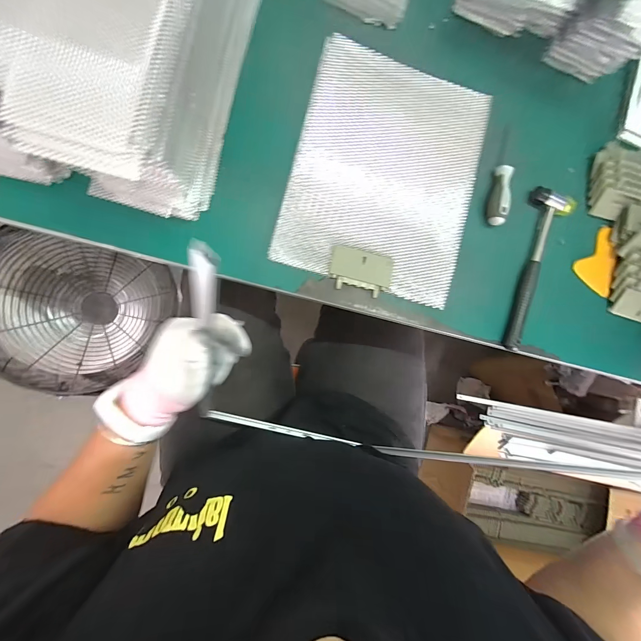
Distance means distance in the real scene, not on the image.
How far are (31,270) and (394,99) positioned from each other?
0.790 meters

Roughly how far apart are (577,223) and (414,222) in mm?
267

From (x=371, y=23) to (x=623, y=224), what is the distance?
47.6 centimetres

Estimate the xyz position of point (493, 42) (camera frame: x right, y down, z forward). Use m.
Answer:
(0.267, -0.428, 0.483)

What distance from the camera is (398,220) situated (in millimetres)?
433

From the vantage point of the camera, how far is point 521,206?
47.8 cm

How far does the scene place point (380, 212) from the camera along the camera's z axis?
428 mm

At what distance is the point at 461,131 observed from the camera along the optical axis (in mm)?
456

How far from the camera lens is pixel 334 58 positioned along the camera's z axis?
1.409ft

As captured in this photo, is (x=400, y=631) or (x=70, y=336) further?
(x=70, y=336)

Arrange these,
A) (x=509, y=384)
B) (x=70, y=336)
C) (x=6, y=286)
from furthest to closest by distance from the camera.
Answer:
1. (x=509, y=384)
2. (x=70, y=336)
3. (x=6, y=286)

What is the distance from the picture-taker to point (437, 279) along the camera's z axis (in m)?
0.436

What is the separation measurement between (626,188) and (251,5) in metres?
0.605

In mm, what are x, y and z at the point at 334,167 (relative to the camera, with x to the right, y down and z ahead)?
(19, -208, 426)

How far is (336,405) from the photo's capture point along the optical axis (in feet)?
1.756

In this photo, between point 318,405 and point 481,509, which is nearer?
point 318,405

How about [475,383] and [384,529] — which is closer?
[384,529]

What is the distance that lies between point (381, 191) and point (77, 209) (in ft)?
1.294

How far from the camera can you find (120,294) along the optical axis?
0.814 m

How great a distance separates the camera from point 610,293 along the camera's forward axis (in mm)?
481

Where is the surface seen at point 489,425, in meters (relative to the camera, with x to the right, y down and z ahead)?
(0.371, 0.230, 0.687)

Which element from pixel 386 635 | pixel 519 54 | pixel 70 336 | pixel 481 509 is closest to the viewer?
pixel 386 635

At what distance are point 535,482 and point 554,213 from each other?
1061 millimetres
